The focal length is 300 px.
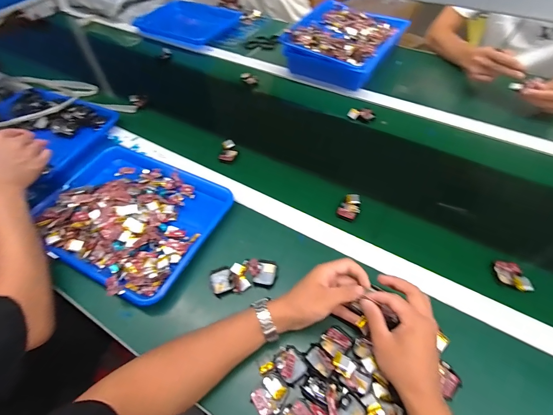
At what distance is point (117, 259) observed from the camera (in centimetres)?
49.8

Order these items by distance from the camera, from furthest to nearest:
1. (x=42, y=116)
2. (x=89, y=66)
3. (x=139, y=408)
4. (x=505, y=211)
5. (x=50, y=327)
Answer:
(x=89, y=66), (x=505, y=211), (x=42, y=116), (x=50, y=327), (x=139, y=408)

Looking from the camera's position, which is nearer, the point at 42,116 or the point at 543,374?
the point at 543,374

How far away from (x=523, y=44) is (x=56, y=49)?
158.5cm

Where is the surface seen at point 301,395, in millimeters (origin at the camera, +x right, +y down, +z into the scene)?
(33, 246, 394)

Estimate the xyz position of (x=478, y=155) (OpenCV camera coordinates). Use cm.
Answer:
(47.8, -12.1, 70.9)

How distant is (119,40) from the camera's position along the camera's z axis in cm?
118.4

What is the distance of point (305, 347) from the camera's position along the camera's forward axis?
16.46 inches

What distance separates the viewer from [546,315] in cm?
43.2

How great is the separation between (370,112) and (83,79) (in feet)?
3.972

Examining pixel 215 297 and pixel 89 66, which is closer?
pixel 215 297

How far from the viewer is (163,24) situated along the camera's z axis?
110.4 centimetres

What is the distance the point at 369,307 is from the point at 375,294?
18mm

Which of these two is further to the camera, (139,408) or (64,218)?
(64,218)

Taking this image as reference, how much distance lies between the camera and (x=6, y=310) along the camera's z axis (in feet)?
1.274

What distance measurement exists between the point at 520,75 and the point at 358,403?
749 mm

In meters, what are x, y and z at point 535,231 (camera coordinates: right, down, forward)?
(0.831, 0.078, 0.964)

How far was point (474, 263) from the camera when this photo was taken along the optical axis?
492mm

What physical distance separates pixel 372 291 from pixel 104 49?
1356mm

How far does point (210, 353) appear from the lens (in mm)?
371

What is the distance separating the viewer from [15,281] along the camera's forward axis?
431 mm

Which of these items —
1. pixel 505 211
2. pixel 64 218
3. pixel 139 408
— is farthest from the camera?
pixel 505 211

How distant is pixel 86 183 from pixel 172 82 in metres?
0.431
